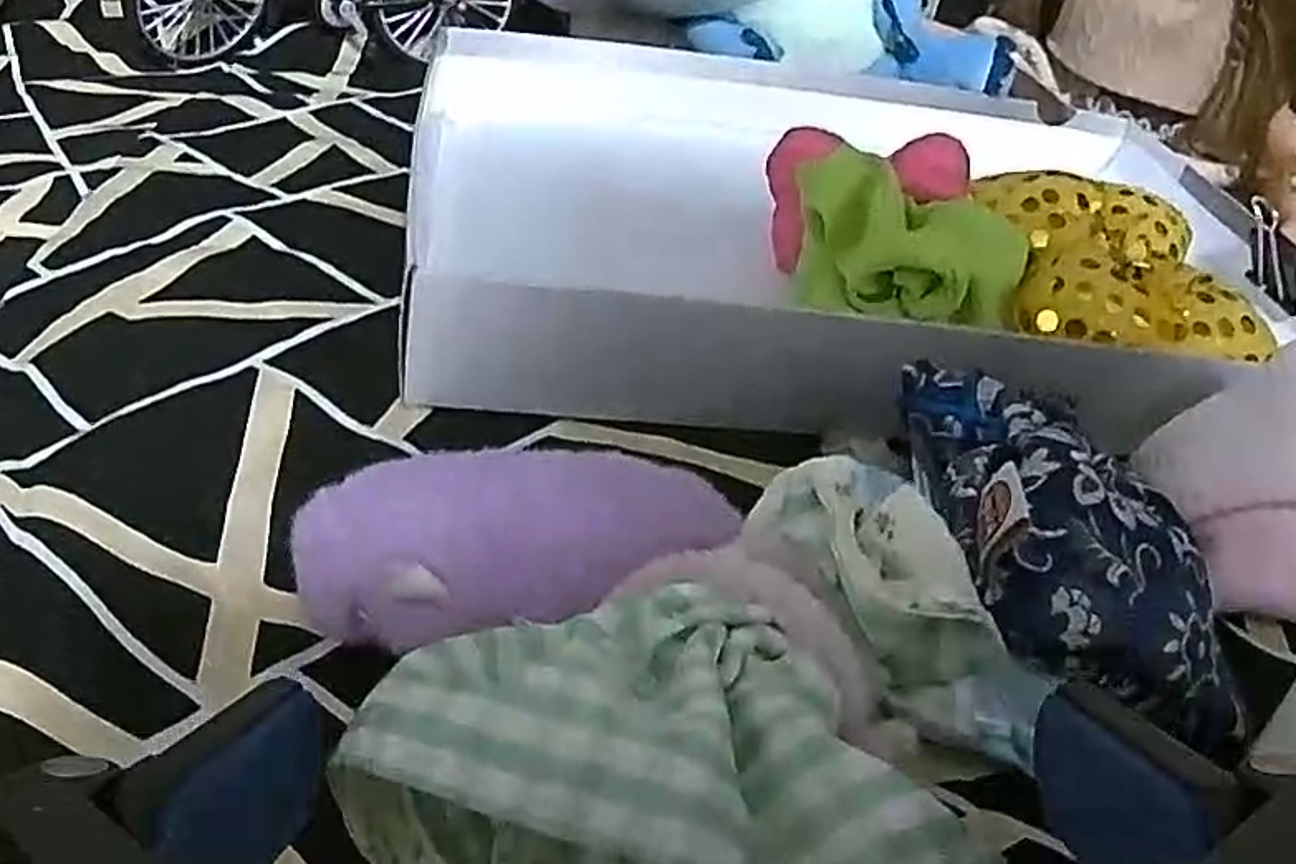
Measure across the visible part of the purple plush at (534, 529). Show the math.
True size ≈ 7.8 cm
Edge pixels: (295, 577), (720, 492)
Apparent size = √((720 − 295)² + (577 − 492)²) = 433 px
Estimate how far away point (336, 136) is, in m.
0.433
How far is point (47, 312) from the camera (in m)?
0.291
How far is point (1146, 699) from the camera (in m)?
0.208
